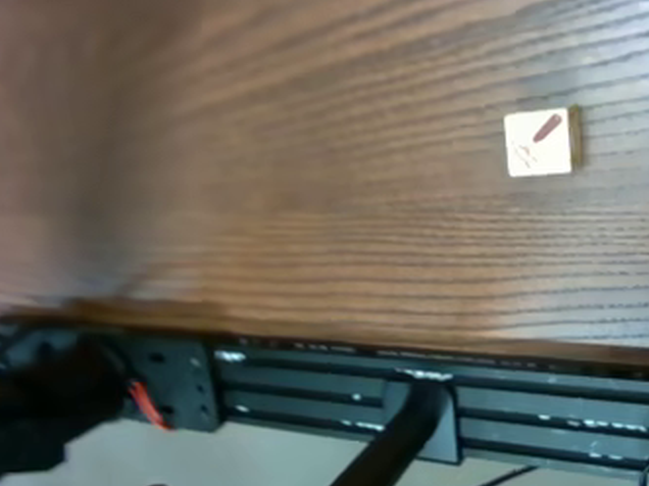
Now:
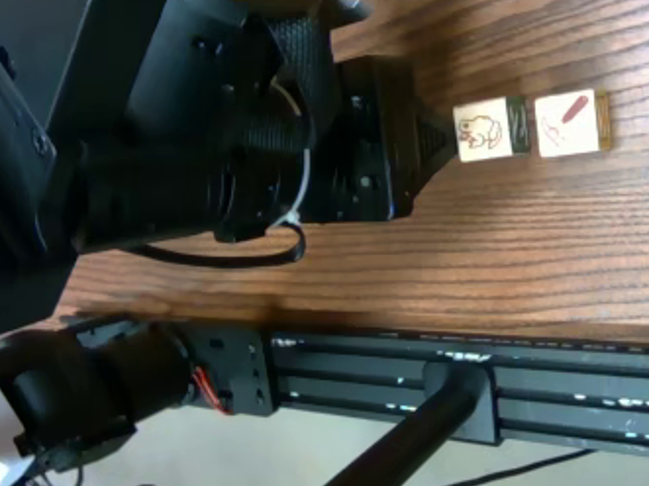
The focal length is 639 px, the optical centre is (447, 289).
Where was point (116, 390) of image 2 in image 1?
[41, 407]
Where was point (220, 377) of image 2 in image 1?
[160, 391]
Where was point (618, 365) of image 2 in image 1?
[584, 387]
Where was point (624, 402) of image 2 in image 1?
[589, 423]
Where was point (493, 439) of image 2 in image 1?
[455, 459]
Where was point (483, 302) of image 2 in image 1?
[444, 318]
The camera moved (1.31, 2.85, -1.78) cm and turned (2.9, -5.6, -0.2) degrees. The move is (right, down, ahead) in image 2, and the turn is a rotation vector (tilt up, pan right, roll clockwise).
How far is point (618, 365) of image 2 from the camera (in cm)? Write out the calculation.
Match in image 1: (584, 387)
Lens distortion: small
With the camera's turn undone = (584, 387) rotated by (-2.9, 5.6, 0.2) degrees = (652, 424)
Parallax in y = 424 - 365 = 59 px
Pixels from centre = 424 - 289 = 135 px
Depth = (focal length * move down - pixels from centre * move ahead) / parallax = (639 * 2.85 - 135 * (-1.78)) / 59 = (1821.15 - (-240.3)) / 59 = 2061.45 / 59 = 34.9 cm
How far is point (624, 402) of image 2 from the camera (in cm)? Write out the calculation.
Match in image 1: (589, 423)
Lens distortion: small
With the camera's turn undone = (589, 423) rotated by (-2.9, 5.6, 0.2) degrees = (658, 462)
Parallax in y = 462 - 402 = 60 px
Pixels from centre = 462 - 289 = 173 px
Depth = (focal length * move down - pixels from centre * move ahead) / parallax = (639 * 2.85 - 173 * (-1.78)) / 60 = (1821.15 - (-307.94)) / 60 = 2129.09 / 60 = 35.5 cm
